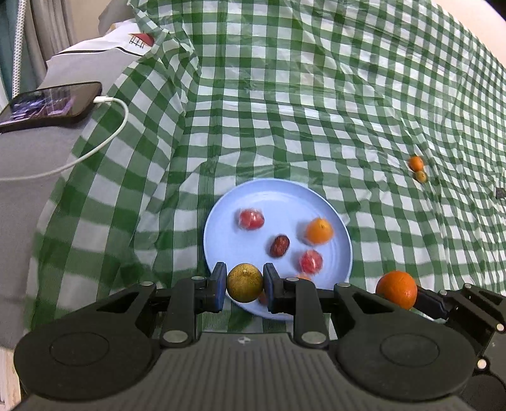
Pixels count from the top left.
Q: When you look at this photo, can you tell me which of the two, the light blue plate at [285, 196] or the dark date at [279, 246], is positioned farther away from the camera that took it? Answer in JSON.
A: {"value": "light blue plate"}
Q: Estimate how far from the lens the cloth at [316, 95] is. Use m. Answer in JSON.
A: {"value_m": 0.523}
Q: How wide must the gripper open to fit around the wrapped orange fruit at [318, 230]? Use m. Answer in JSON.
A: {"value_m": 0.039}
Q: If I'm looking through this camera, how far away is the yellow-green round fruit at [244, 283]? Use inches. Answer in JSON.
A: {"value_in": 4.9}
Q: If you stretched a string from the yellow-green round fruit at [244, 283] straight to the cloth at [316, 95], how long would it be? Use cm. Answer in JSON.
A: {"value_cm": 54.7}
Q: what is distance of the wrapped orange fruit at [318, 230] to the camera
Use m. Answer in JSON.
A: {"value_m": 0.303}
